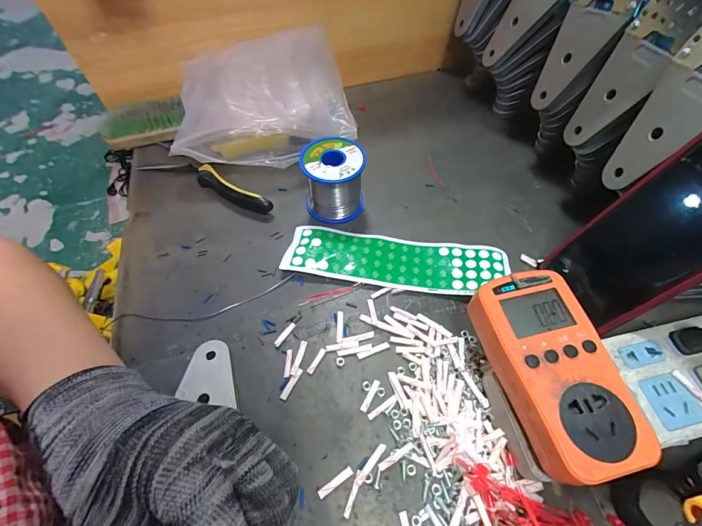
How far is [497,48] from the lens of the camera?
42.0 cm

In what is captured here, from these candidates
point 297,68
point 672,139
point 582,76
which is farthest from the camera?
point 297,68

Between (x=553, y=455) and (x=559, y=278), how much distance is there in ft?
0.382

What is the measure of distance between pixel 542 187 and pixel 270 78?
0.343 m

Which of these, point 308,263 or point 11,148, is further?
point 11,148

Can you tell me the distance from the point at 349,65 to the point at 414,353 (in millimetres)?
429

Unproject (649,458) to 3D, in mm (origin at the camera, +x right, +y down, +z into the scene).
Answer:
(166, 109, 192)

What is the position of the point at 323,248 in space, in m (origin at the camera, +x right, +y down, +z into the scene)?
(-0.028, -0.015, 0.352)

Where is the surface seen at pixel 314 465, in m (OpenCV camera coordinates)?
(-0.027, 0.149, 0.252)

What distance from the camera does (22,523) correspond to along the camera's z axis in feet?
0.669

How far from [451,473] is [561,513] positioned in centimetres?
7.2

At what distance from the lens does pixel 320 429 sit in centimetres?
26.4

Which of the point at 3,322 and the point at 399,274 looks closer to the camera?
the point at 3,322

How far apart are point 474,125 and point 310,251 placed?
316 millimetres

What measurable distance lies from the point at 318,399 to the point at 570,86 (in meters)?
0.397

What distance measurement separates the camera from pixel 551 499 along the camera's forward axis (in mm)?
240

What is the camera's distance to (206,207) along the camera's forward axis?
0.402 m

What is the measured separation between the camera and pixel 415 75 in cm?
55.0

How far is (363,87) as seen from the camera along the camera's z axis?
53.6 cm

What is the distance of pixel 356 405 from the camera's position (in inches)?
10.86

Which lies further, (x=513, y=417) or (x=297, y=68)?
(x=297, y=68)

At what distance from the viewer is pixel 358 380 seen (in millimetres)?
286

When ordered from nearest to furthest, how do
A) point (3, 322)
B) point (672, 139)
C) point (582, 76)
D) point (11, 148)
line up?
point (3, 322), point (672, 139), point (582, 76), point (11, 148)
